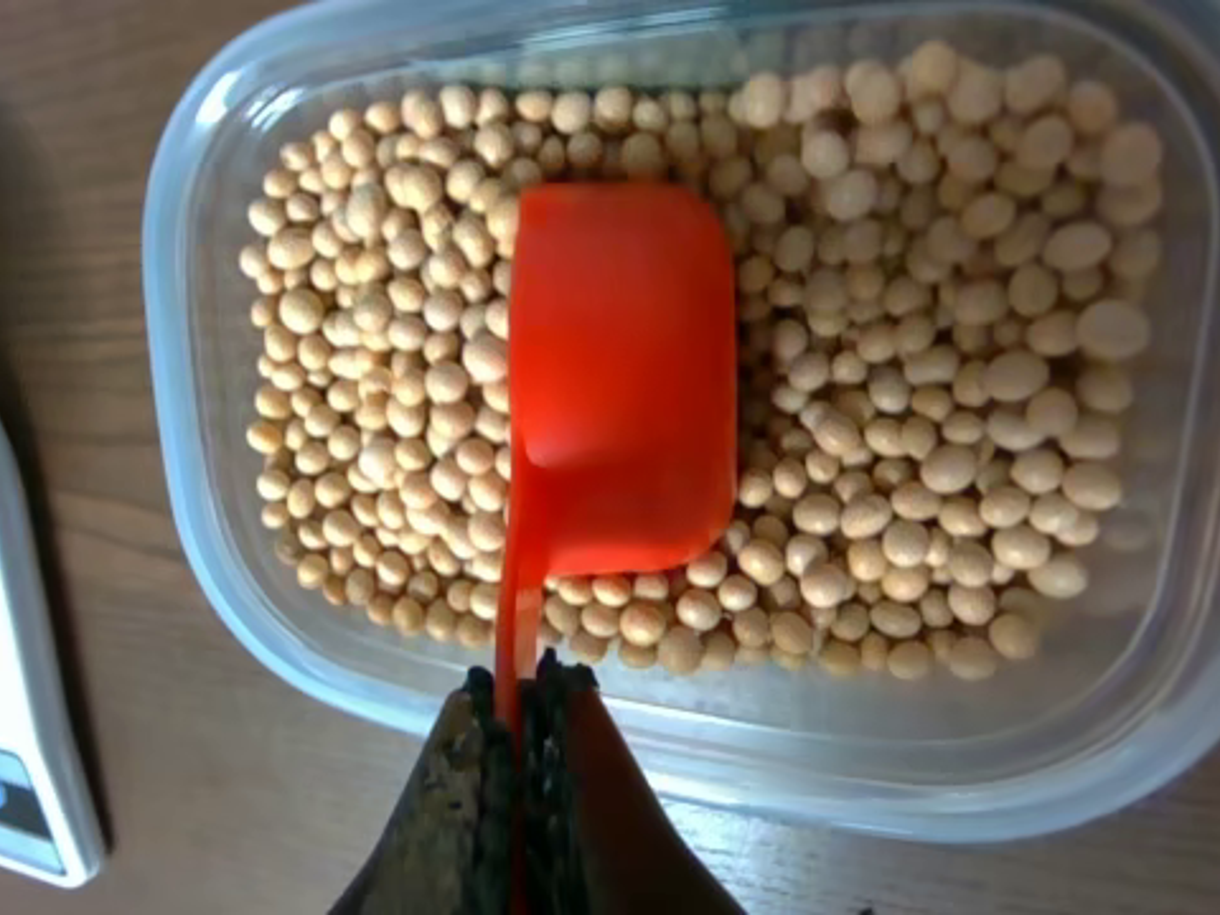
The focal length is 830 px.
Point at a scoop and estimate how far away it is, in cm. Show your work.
Position in the image: (621, 357)
Edge pixels: (511, 455), (732, 465)
Span in the image = √((732 - 511)² + (465 - 455)²) = 221 px
True span ≈ 3.1 cm
Depth = focal length × true span / span in the image = 830 × 3.1 / 221 = 11.6 cm
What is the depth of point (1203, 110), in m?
0.093
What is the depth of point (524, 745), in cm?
8.1
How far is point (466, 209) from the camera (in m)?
0.136
